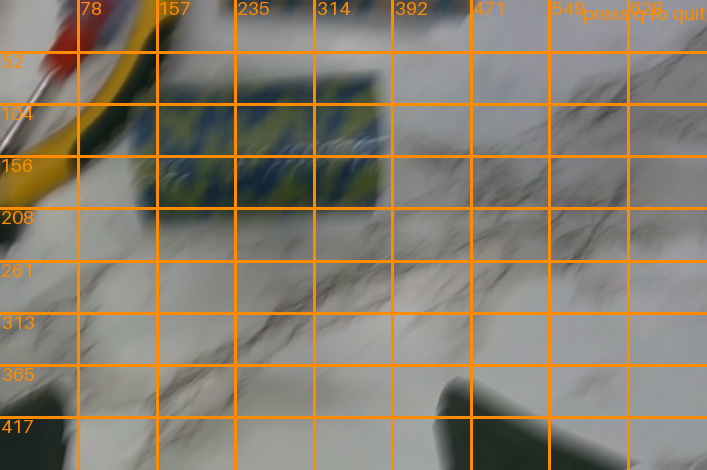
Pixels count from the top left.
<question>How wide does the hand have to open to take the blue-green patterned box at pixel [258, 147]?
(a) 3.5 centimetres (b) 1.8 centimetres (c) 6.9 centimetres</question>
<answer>a</answer>
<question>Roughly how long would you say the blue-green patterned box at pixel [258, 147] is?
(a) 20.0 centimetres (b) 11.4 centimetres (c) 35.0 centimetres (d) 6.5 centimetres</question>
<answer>d</answer>
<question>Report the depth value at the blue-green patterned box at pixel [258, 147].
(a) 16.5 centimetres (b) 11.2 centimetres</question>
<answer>a</answer>
